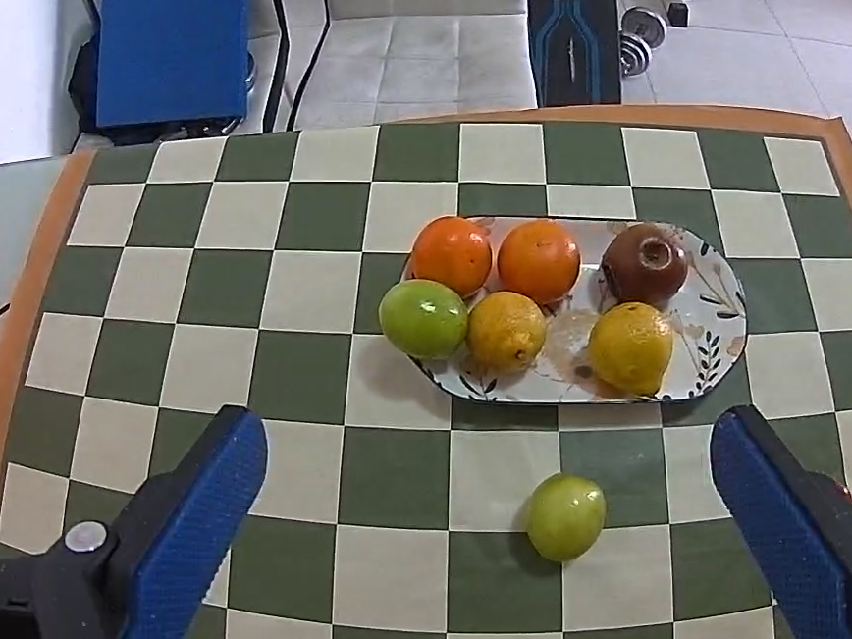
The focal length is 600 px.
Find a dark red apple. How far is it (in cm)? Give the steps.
Position in the image: (641, 262)
Edge pixels: (613, 239), (674, 295)
Span in pixels = sqrt((674 - 613)^2 + (295 - 239)^2) = 83 px
True span ≈ 6.5 cm
Depth = focal length * true span / span in pixels = 600 * 6.5 / 83 = 47.0 cm
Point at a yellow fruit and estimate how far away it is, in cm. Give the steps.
Position in the image: (630, 338)
Edge pixels: (614, 388), (646, 304)
Span in pixels = sqrt((646 - 614)^2 + (388 - 304)^2) = 90 px
True span ≈ 6.4 cm
Depth = focal length * true span / span in pixels = 600 * 6.4 / 90 = 42.7 cm
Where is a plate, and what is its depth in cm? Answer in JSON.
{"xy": [707, 316], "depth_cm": 47.9}
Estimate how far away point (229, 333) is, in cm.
47.5
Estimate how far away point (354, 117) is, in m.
1.015
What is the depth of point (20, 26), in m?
0.796
